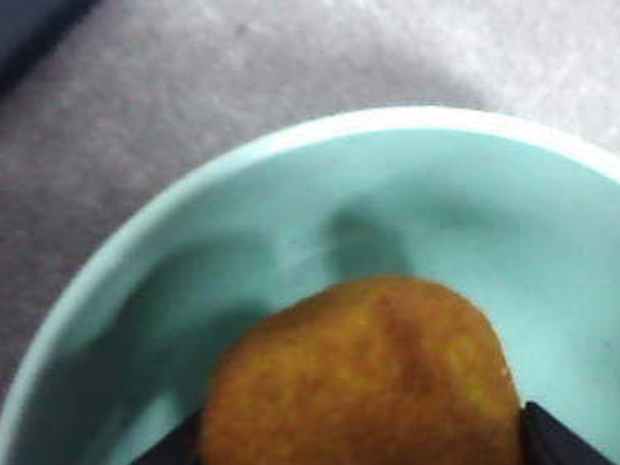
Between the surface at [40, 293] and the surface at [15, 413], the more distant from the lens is the surface at [40, 293].
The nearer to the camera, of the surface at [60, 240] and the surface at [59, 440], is the surface at [59, 440].
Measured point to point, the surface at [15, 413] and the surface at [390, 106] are 4 inches apart.
